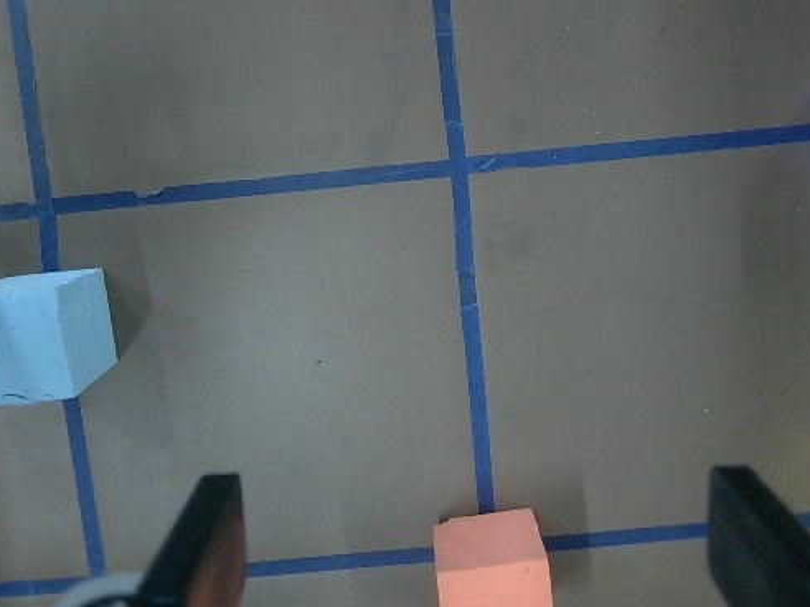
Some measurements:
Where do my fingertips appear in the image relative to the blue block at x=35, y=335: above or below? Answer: below
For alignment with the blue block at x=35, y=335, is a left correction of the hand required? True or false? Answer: true
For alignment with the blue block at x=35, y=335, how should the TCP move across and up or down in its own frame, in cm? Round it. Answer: 21cm to the left, 3cm down
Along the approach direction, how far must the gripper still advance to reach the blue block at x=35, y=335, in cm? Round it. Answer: 23cm
